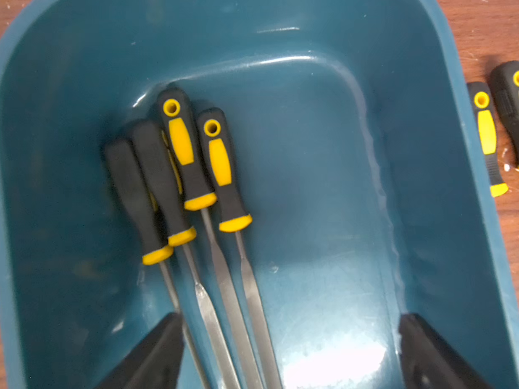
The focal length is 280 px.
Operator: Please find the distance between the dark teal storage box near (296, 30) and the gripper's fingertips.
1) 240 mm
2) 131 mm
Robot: 2)
